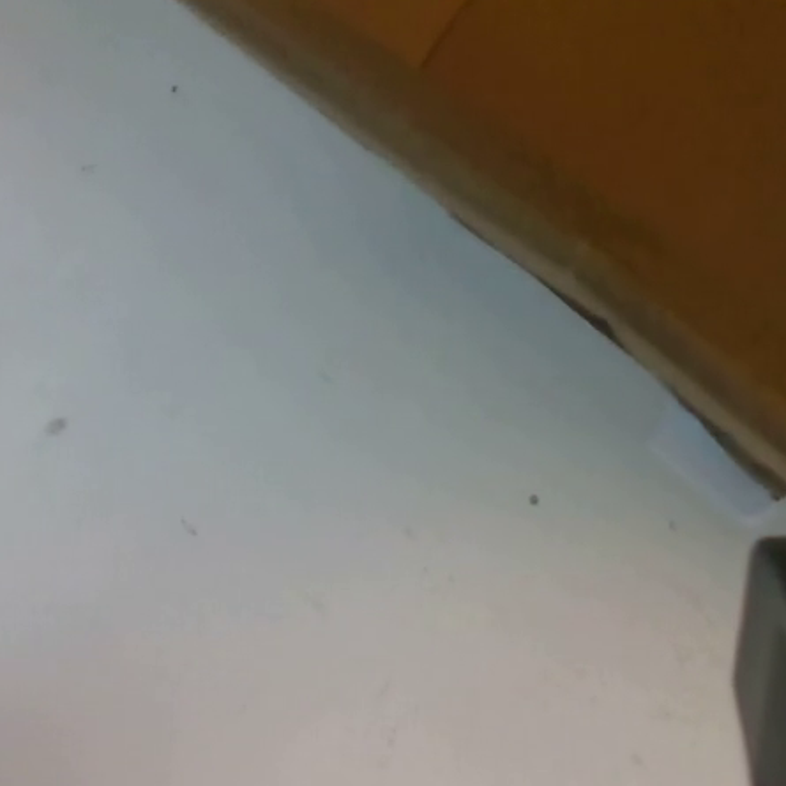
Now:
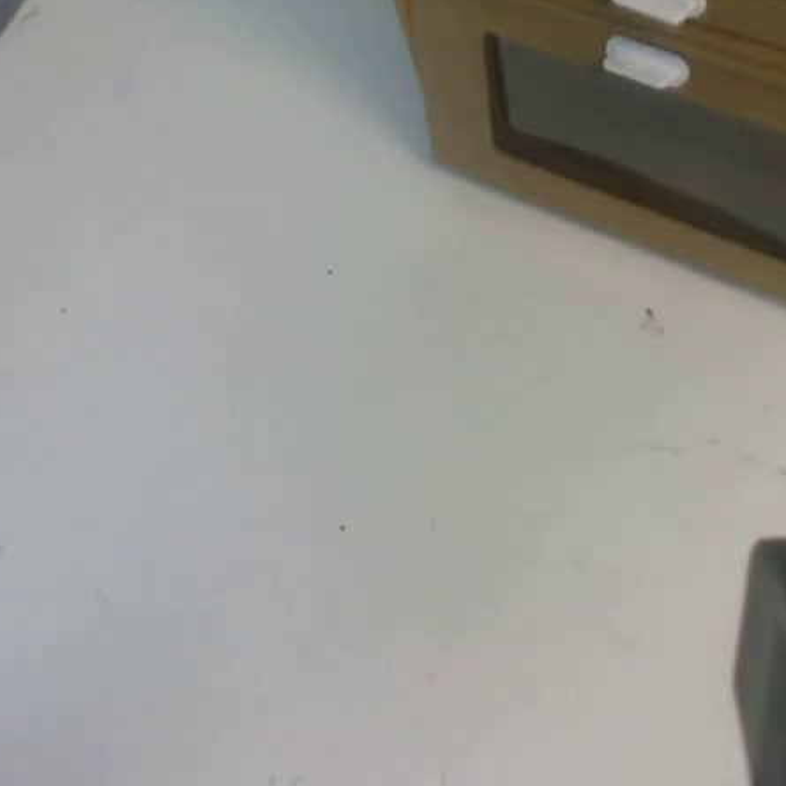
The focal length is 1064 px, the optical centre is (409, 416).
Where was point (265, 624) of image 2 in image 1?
[426, 612]
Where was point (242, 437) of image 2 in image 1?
[423, 327]
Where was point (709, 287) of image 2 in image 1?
out of view
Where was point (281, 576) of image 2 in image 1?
[455, 547]
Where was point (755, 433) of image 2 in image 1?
out of view
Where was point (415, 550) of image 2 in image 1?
[657, 552]
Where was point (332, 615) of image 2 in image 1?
[522, 623]
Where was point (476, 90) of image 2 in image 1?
out of view
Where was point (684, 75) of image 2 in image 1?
out of view
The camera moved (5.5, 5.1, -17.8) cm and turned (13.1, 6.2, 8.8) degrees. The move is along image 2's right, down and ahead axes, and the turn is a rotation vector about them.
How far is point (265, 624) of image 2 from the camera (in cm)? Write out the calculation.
Same point in image 1: (426, 612)
Lens distortion: small
With the camera's turn undone = (426, 612) rotated by (-13.1, -6.2, -8.8) degrees = (359, 883)
Disparity in y = 883 − 624 = 259 px
Pixels from centre = 883 − 416 = 467 px
Depth = (focal length × move down − pixels from centre × move ahead) ÷ disparity = (1064 × 5.1 − 467 × (-17.8)) ÷ 259 = (5426.4 − (-8312.6)) ÷ 259 = 13739 ÷ 259 = 53.0 cm
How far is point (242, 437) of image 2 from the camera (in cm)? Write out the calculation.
Same point in image 1: (423, 327)
Lens distortion: small
With the camera's turn undone = (423, 327) rotated by (-13.1, -6.2, -8.8) degrees = (312, 579)
Disparity in y = 579 − 437 = 142 px
Pixels from centre = 579 − 416 = 163 px
Depth = (focal length × move down − pixels from centre × move ahead) ÷ disparity = (1064 × 5.1 − 163 × (-17.8)) ÷ 142 = (5426.4 − (-2901.4)) ÷ 142 = 8327.8 ÷ 142 = 58.6 cm
